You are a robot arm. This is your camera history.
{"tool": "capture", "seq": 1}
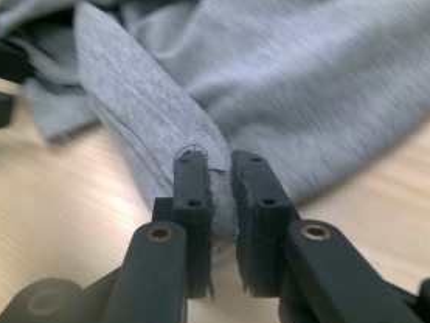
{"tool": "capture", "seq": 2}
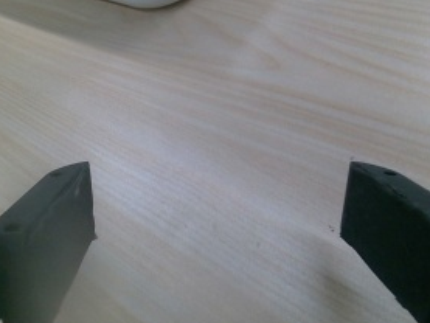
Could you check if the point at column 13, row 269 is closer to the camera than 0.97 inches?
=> no
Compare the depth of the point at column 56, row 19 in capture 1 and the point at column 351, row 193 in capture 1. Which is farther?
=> The point at column 56, row 19 in capture 1 is farther.
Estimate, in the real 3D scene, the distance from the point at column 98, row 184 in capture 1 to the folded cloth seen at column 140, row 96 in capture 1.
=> I get 2.0 inches.
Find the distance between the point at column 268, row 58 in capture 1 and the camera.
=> Estimated at 6.6 inches.
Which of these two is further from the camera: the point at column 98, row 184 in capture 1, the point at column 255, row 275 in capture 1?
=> The point at column 98, row 184 in capture 1 sits farther back.
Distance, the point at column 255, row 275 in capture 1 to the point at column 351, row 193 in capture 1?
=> Best guess: 3.1 inches.
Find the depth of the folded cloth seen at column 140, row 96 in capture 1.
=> 5.7 inches, roughly.
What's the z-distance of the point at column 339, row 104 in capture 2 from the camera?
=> Roughly 6.3 inches.
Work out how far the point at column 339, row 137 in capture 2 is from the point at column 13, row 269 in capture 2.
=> 5.2 inches or so.
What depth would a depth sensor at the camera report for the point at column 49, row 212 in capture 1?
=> Estimated at 6.3 inches.
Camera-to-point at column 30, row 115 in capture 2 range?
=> I'd say 7.0 inches.
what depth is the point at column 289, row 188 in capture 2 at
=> 5.6 inches or so.
